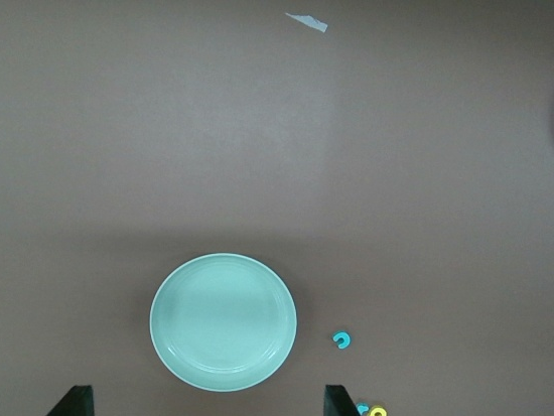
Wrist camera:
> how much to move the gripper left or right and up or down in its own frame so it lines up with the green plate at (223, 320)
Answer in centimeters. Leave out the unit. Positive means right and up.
-0.7, -7.5
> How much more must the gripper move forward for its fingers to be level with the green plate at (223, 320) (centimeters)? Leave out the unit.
37.7
